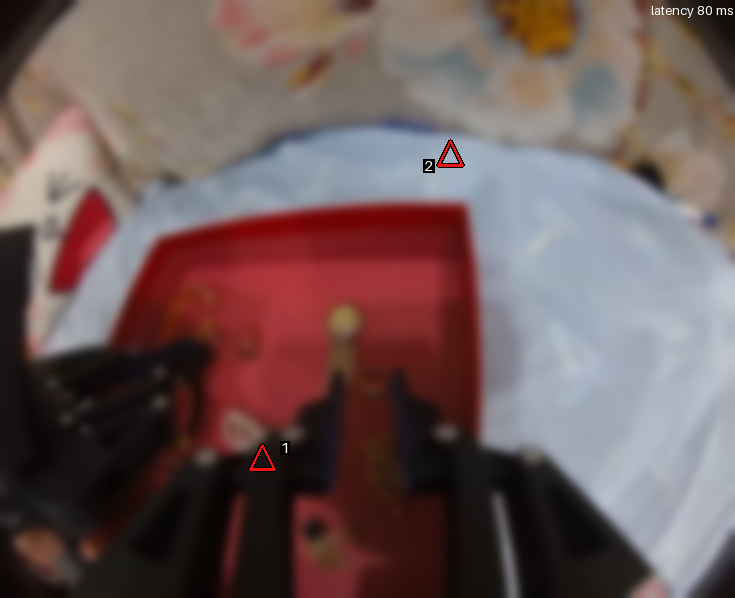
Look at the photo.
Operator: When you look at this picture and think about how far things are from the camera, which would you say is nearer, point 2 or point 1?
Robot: point 1
